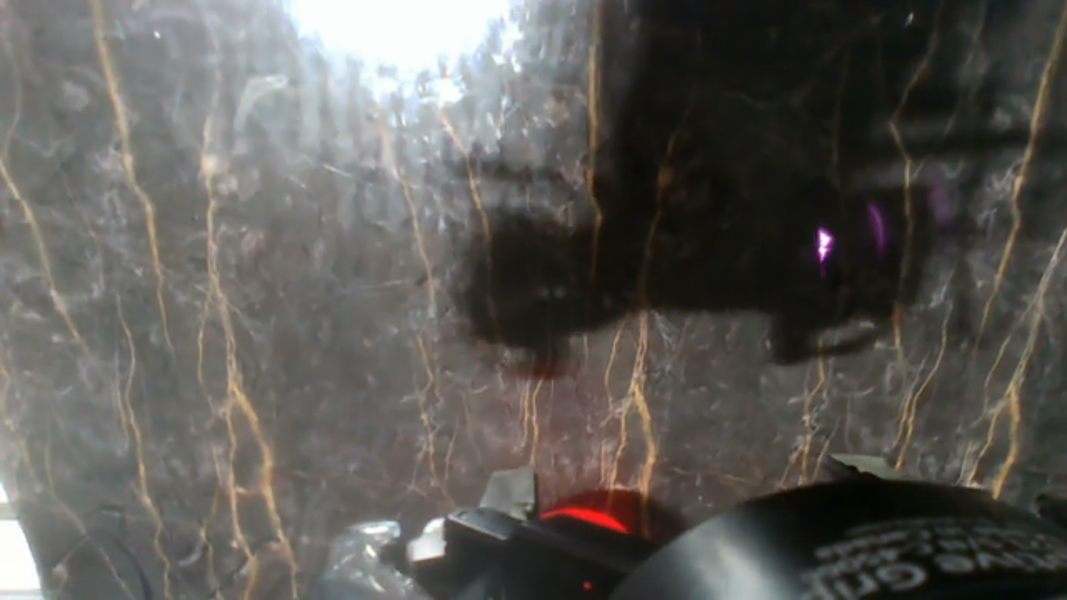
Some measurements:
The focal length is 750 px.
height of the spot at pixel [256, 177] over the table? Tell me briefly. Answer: It's 0.0 cm up.
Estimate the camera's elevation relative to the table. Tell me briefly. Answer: It's 24.4 cm up.
